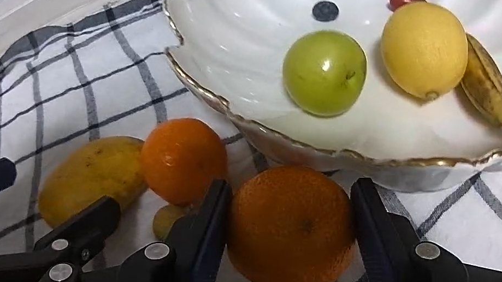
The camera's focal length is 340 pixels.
Cutting the photo along a vertical line between the small brown-spotted banana seen at x=484, y=86 and the green apple seen at x=326, y=64, which half, left or right, would the green apple seen at x=326, y=64 end up in? -> left
To guide a person at the camera from the green apple seen at x=326, y=64 to the small brown-spotted banana seen at x=484, y=86, do I say go right or left? -> right
